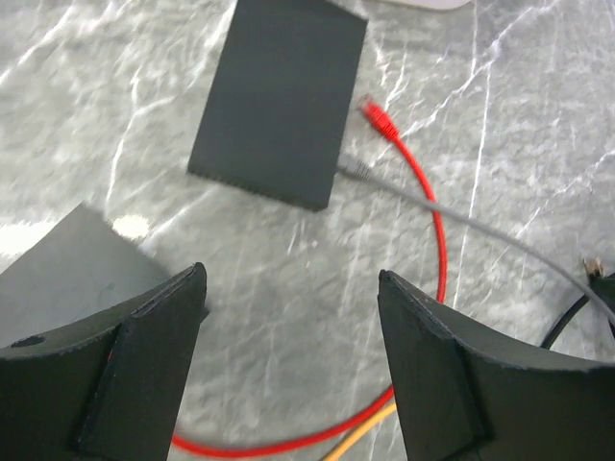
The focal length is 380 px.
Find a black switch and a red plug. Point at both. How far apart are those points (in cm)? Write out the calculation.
Black switch: pixel (279, 101), depth ≈ 26.3 cm
Red plug: pixel (380, 117), depth ≈ 30.6 cm
Gap in the image plane ≈ 7.9 cm
Depth gap = 30.6 - 26.3 = 4.3 cm
Straight-line distance = √(gap in the image plane² + depth gap²) = √(7.9² + 4.3²) = 9.0 cm
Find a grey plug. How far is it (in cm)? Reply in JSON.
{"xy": [354, 170], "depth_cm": 28.9}
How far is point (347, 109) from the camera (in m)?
0.281
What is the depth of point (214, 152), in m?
0.244
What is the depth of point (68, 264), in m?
0.211
